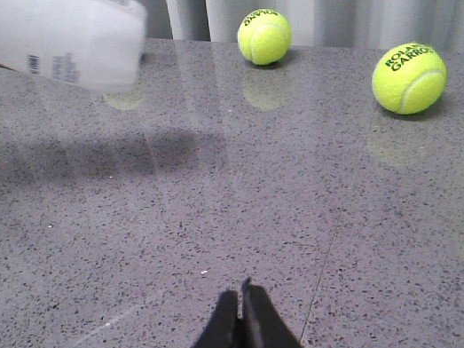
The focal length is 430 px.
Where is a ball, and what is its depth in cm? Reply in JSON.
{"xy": [410, 74], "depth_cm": 37.6}
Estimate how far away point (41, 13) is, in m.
0.293
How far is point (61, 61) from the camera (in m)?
0.309
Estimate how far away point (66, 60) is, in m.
0.309
